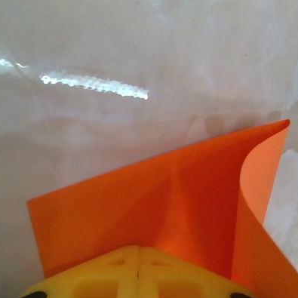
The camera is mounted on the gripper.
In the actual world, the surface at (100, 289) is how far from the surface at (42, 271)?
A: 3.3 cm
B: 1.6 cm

B

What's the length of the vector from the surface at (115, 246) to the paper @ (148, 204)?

1.5 cm

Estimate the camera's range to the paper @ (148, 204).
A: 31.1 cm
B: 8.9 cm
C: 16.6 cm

B

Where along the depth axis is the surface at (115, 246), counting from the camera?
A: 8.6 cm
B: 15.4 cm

A

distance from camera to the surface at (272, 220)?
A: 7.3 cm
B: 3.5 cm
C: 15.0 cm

C

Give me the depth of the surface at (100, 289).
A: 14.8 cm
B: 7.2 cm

B

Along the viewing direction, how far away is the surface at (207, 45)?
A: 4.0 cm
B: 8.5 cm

B

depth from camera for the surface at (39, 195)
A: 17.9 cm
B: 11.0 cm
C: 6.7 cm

C

